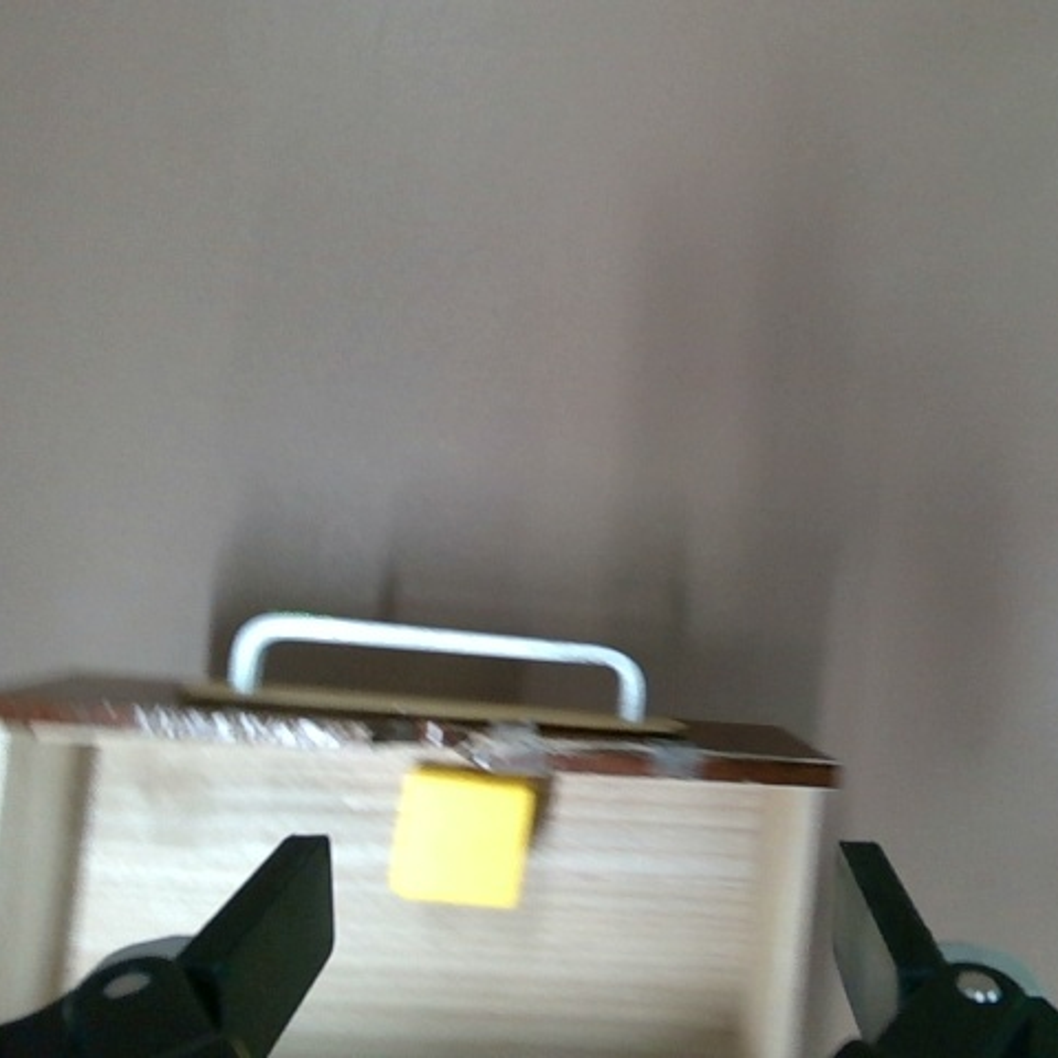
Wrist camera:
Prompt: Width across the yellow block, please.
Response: About 5.3 cm across.

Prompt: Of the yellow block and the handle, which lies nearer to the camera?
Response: The nearer one is the yellow block.

